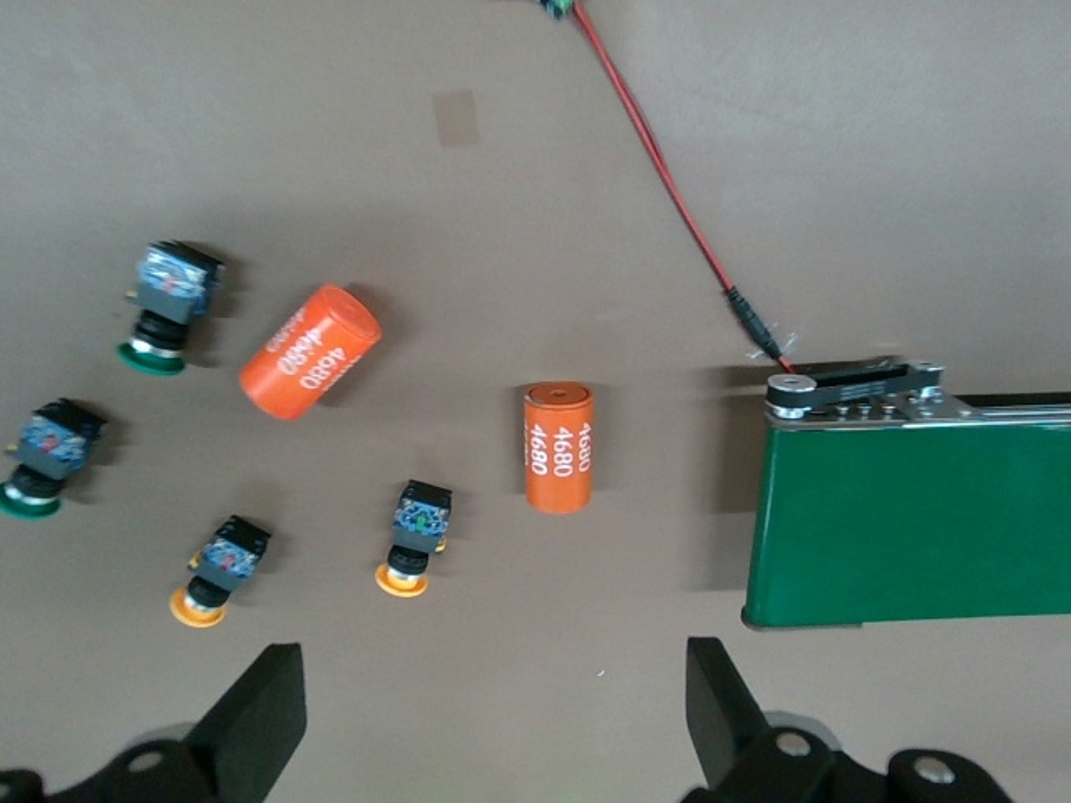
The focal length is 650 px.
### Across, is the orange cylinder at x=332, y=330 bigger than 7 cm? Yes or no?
No

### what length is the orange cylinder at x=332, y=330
About 8.8 cm

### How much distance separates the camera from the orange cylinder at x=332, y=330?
About 38.5 cm

